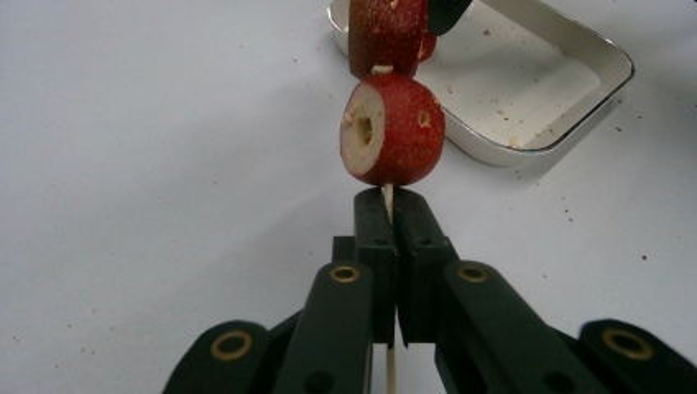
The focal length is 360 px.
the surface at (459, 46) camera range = 22.8 cm
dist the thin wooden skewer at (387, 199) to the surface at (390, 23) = 4.2 cm
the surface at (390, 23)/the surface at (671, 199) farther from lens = The surface at (671, 199)
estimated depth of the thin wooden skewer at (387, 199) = 9.2 cm
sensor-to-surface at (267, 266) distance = 13.1 cm
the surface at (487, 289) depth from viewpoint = 6.3 cm
